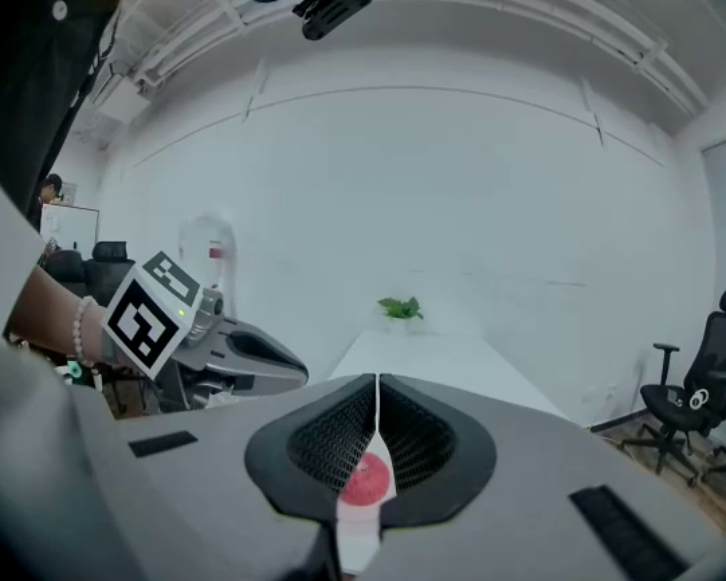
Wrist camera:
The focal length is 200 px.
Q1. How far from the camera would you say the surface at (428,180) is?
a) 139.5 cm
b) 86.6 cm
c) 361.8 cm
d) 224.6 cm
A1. b)

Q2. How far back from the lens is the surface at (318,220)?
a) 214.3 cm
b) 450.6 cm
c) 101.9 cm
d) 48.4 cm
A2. c)

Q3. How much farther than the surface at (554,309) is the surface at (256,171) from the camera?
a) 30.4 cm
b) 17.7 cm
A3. a)

